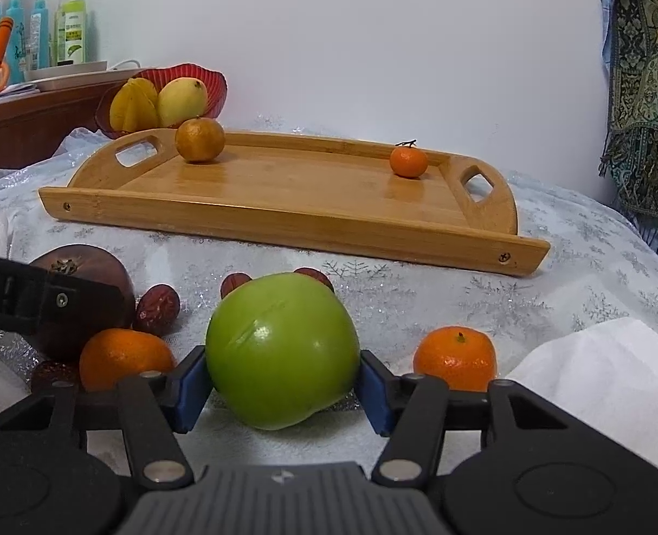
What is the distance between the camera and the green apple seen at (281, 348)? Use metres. 0.112
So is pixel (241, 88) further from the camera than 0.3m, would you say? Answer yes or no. yes
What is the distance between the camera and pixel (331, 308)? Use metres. 0.125
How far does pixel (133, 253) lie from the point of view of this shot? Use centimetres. 24.2
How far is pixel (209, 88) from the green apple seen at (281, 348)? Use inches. 22.7
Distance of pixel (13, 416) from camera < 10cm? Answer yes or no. yes
